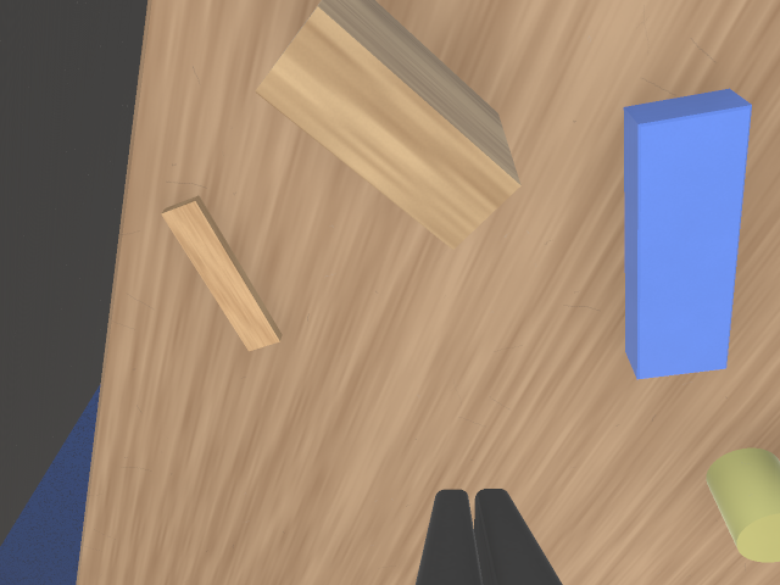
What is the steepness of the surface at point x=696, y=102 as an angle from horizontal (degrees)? 90 degrees
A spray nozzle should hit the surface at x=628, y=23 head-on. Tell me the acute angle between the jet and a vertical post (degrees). 0 degrees
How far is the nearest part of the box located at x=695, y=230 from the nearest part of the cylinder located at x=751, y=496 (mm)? 72mm
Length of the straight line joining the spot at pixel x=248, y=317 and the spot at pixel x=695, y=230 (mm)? 179mm
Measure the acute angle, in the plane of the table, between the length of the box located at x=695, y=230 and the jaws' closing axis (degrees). 81 degrees
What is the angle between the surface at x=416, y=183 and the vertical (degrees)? 90 degrees
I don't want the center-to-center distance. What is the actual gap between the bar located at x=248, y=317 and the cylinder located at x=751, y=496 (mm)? 220mm
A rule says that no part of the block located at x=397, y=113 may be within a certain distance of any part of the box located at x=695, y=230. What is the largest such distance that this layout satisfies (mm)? 44mm
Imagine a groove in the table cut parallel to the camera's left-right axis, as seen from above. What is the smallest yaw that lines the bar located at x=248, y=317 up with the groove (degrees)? 68 degrees
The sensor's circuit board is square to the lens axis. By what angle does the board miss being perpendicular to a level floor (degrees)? 57 degrees
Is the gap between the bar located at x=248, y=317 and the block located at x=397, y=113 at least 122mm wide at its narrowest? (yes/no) no
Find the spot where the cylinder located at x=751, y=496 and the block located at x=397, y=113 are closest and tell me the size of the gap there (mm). 204mm
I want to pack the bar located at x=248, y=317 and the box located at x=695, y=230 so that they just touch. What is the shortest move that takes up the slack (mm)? 148mm
